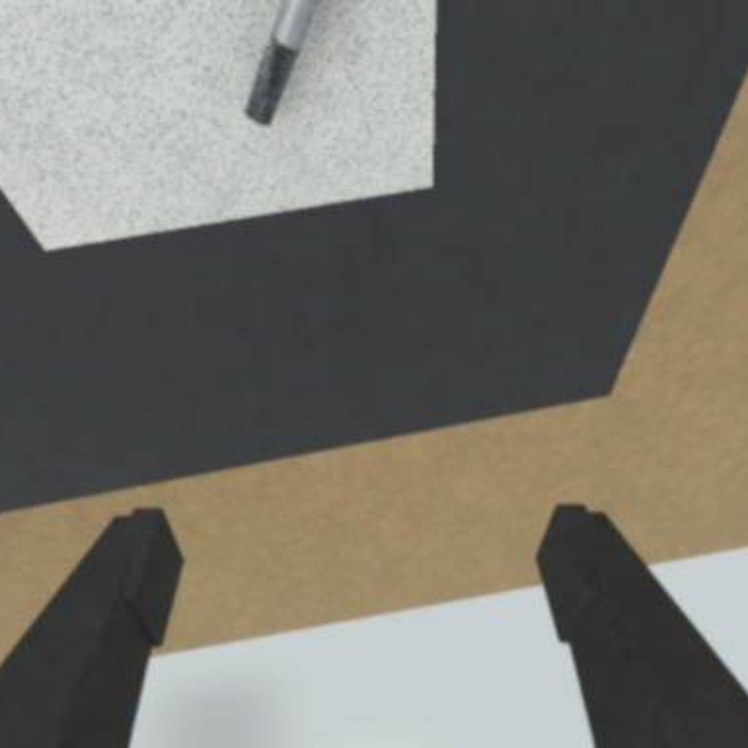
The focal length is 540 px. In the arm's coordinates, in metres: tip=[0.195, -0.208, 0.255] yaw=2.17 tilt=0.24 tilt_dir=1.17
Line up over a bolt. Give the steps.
Bolt: at (279, 59)
Going straight down, the gripper lands at: (291, 55)
Offset right in the image ≈ -0.006 m
Offset up in the image ≈ 0.000 m
Image right, in the arm's axes = (cos(yaw), sin(yaw)) = (cos(2.17), sin(2.17)) = (-0.564, 0.826)
Image up, in the arm's axes = (-sin(yaw), cos(yaw)) = (-0.826, -0.564)
Move = offset right × image right + offset up × image up = -0.006 × (-0.564, 0.826) + 0.000 × (-0.826, -0.564) = (0.003, -0.005) m
New position = tip + move = (0.195, -0.208) + (0.003, -0.005) = (0.198, -0.213) m
Distance to move = √(0.003² + (-0.005)²) = 0.006 m
Lined up before the move (within 0.02 m)? 0.006 < 0.02, so yes
